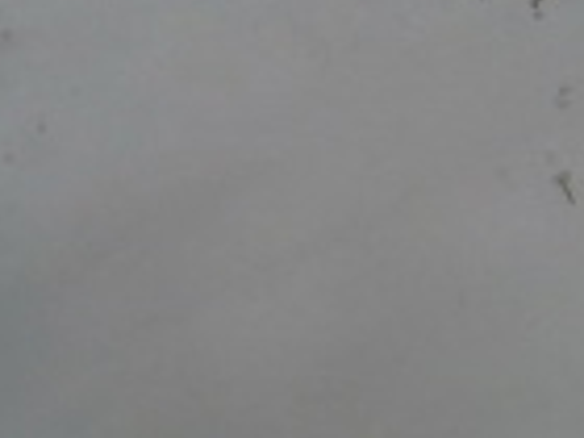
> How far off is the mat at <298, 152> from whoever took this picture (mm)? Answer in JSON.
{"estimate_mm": 216}
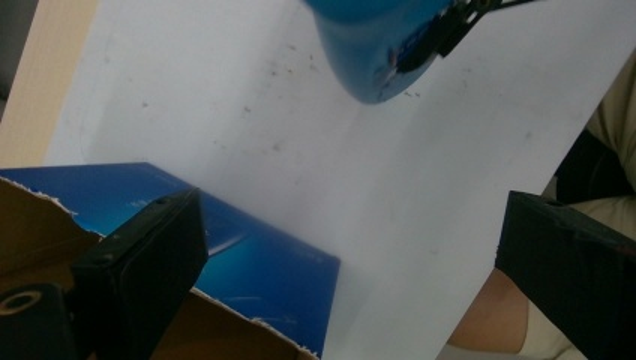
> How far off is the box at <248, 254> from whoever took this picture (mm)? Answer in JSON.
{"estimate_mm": 271}
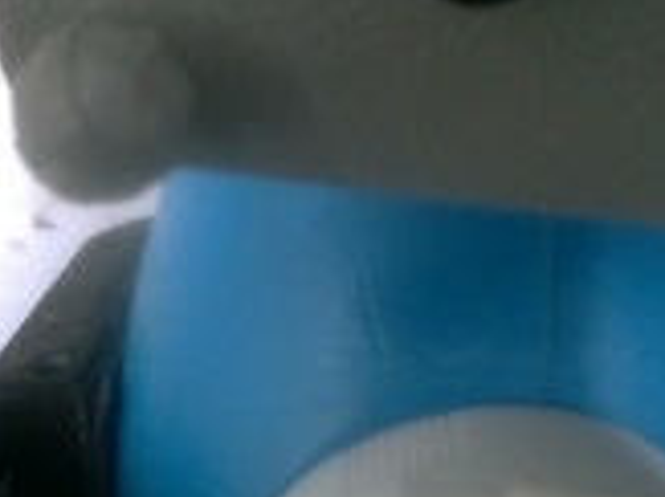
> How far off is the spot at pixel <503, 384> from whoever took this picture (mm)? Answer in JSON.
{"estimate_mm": 73}
